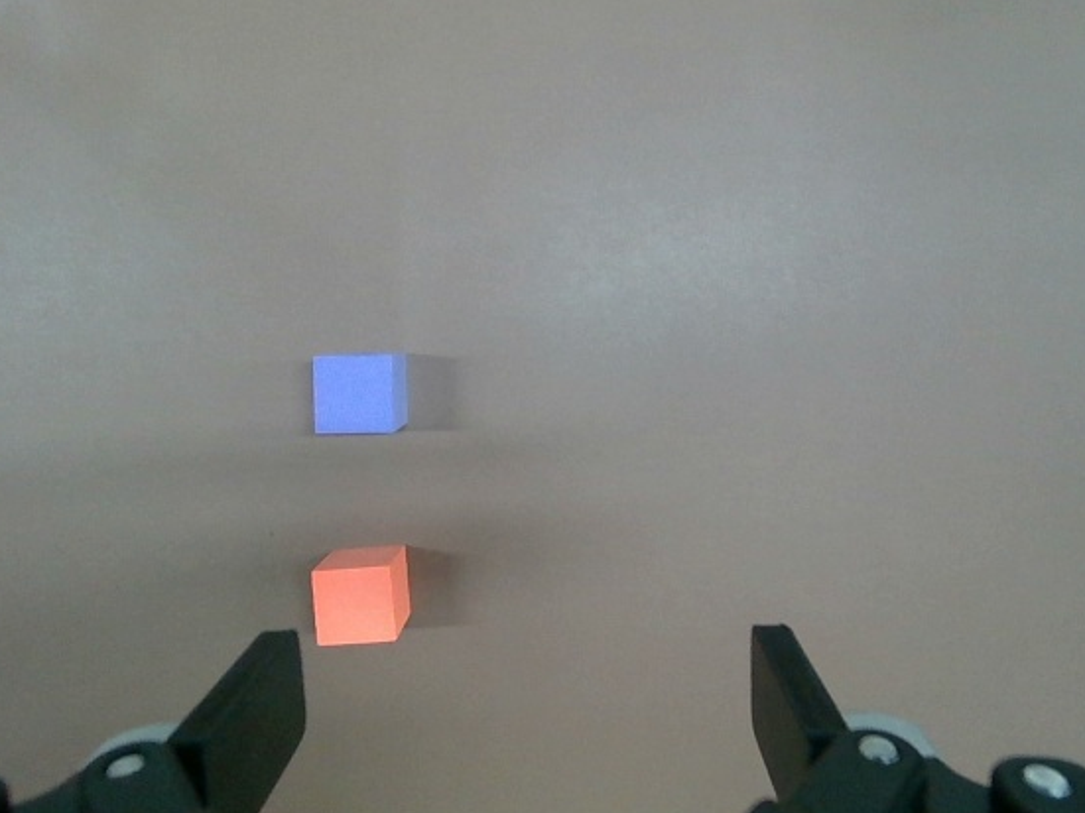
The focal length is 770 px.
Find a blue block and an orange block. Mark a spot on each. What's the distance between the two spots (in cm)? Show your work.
Blue block: pixel (361, 388), depth ~ 58.0 cm
Orange block: pixel (361, 591), depth ~ 59.1 cm
Offset in the image plane ~ 15.8 cm
Depth offset = 59.1 - 58.0 = 1.1 cm
Straight-line distance = sqrt(offset in the image plane**2 + depth offset**2) = sqrt(15.8**2 + 1.1**2) = 15.8 cm
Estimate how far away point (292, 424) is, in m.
0.64
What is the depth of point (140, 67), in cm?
62.6
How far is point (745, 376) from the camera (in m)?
0.65
